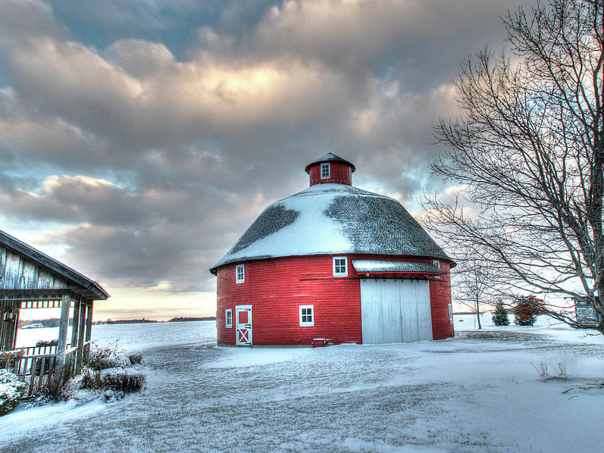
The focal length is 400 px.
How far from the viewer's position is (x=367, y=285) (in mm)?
22059

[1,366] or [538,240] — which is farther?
[1,366]

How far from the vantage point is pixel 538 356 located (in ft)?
47.3

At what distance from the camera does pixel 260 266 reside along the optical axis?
923 inches

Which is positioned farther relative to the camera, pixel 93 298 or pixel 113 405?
pixel 93 298

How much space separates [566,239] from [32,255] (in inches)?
487

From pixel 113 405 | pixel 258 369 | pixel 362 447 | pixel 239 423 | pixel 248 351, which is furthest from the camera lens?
pixel 248 351

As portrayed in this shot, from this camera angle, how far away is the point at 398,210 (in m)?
27.3

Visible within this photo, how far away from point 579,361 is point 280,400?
10.5 metres

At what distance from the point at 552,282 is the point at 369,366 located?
7.10 meters

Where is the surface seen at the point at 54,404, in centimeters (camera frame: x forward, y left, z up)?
(937, 565, -408)

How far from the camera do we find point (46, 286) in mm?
10310

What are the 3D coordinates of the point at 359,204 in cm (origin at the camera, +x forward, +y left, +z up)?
(2613, -380, 142)

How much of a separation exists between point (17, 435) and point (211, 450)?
3.80 metres

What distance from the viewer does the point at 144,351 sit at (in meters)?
26.4

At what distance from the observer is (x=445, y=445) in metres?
5.72

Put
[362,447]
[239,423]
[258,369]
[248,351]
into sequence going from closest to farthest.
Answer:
[362,447]
[239,423]
[258,369]
[248,351]

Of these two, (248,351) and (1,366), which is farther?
(248,351)

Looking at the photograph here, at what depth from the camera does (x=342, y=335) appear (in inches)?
846

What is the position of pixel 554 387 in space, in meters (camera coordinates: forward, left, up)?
(8.80, -5.69, -3.63)

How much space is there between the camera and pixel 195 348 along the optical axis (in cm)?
2685

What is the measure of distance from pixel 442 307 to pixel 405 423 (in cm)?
1902

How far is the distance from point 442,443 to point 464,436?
51 centimetres
